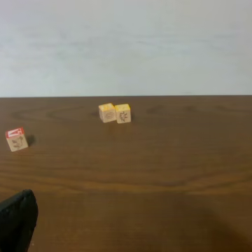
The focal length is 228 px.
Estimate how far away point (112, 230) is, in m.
0.273
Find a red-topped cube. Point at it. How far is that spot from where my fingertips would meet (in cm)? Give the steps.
Where the fingertips would meet: pixel (143, 208), depth ≈ 9.5 cm
Red-topped cube: pixel (16, 138), depth ≈ 40.9 cm
Ahead = object depth − fingertip depth = 40.9 − 9.5 = 31.4 cm
Right of the fingertips ≈ -23.1 cm
Down from the fingertips ≈ -1.0 cm
Total distance = √(ahead² + right² + down²) = √(31.4² + (-23.1)² + (-1.0)²) = 39.0 cm
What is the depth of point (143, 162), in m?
0.379
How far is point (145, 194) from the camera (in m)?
0.319
